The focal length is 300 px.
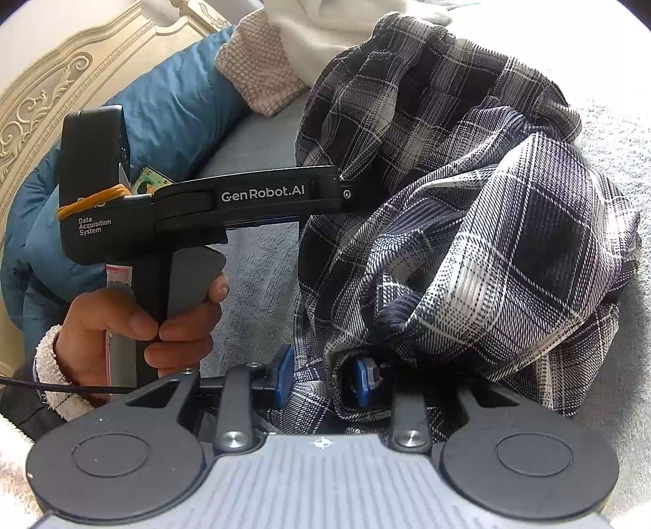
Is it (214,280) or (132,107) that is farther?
(132,107)

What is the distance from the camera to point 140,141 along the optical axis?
498mm

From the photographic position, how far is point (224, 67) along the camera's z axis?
50.9cm

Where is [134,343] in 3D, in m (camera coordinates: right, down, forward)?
(-0.109, 0.037, 0.148)

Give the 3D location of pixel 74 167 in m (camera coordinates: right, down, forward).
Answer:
(-0.115, -0.051, 0.097)

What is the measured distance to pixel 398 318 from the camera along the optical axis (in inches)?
3.32

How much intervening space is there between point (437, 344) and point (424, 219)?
1.76 inches

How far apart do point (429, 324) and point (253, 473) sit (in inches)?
2.22

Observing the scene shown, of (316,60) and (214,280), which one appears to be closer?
(214,280)

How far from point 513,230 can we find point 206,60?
0.788 metres

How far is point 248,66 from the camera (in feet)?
1.694

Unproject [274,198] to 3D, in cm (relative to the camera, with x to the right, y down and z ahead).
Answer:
(-2.1, -3.4, 12.4)

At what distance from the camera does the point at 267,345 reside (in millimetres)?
243

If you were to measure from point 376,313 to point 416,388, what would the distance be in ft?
0.084

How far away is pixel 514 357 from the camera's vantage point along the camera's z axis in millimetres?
73

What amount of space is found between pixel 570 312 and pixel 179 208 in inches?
5.91

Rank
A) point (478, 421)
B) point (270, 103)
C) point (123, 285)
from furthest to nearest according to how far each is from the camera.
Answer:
point (270, 103) → point (123, 285) → point (478, 421)

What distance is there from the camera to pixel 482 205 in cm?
7.8

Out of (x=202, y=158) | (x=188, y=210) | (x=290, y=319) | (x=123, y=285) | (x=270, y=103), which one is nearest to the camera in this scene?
(x=188, y=210)

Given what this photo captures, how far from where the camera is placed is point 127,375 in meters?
0.146

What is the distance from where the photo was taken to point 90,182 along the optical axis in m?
0.103

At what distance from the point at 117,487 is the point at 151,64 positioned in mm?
1396

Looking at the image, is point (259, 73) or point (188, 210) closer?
point (188, 210)
